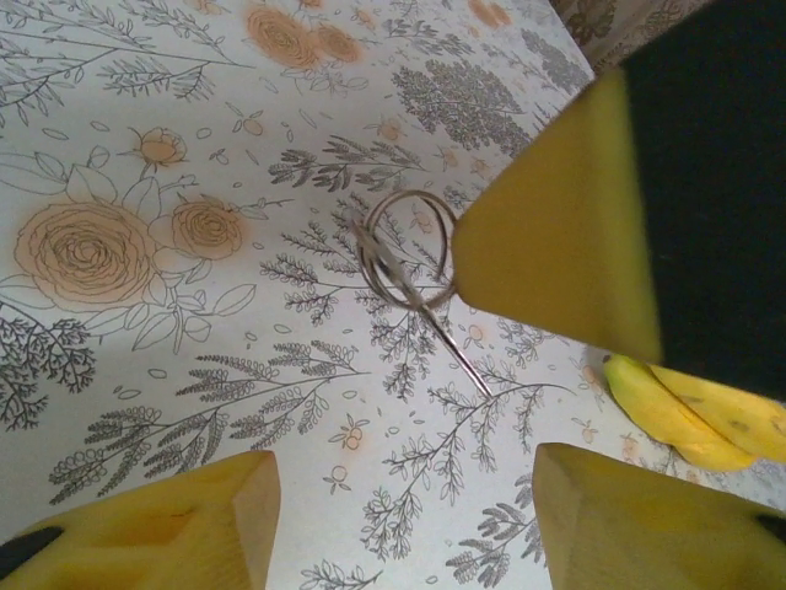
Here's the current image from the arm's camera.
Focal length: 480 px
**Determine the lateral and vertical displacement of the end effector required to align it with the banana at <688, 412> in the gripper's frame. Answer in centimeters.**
Shift 16.9 cm to the right and 11.2 cm down.

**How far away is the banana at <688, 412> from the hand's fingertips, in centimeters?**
Around 25.4 cm, I'd say.

